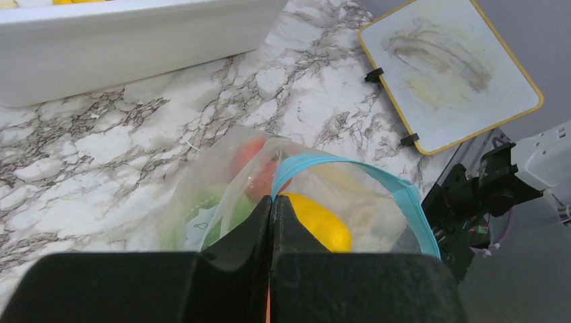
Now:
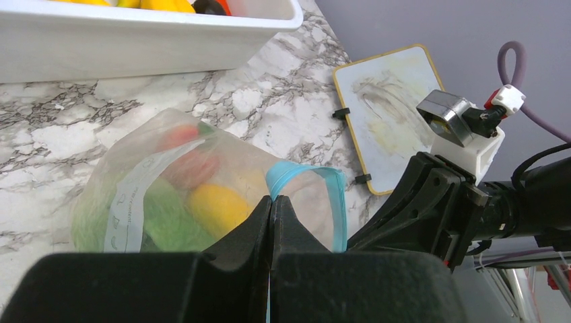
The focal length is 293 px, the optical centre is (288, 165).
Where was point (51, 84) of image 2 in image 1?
[84, 96]
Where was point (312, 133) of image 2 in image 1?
[345, 102]
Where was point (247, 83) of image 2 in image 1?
[269, 62]
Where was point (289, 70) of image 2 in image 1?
[311, 41]
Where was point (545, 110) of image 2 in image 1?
out of view
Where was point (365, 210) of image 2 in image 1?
[418, 174]
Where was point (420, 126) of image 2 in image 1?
[467, 69]
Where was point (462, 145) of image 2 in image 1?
moved
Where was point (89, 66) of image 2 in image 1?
[113, 71]
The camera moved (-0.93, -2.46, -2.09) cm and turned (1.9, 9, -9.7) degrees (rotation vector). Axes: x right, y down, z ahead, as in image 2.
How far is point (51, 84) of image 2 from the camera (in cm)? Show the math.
Match in image 1: (84, 96)
Lens distortion: small
Corrected for the turn = (84, 96) rotated by (-1.9, -9, 9.7) degrees = (26, 56)
Parallax in y = 56 - 84 = -28 px
Pixels from centre = 56 - 165 = -109 px
Depth = (focal length * move down - pixels from centre * move ahead) / parallax = (293 * (-2.46) - (-109) * (-2.09)) / (-28) = (-720.78 - 227.81) / (-28) = -948.59 / (-28) = 33.9 cm
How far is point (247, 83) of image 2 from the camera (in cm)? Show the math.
Match in image 1: (269, 62)
Lens distortion: small
Corrected for the turn = (269, 62) rotated by (-1.9, -9, 9.7) degrees = (240, 65)
Parallax in y = 65 - 83 = -18 px
Pixels from centre = 65 - 165 = -100 px
Depth = (focal length * move down - pixels from centre * move ahead) / parallax = (293 * (-2.46) - (-100) * (-2.09)) / (-18) = (-720.78 - 209) / (-18) = -929.78 / (-18) = 51.7 cm
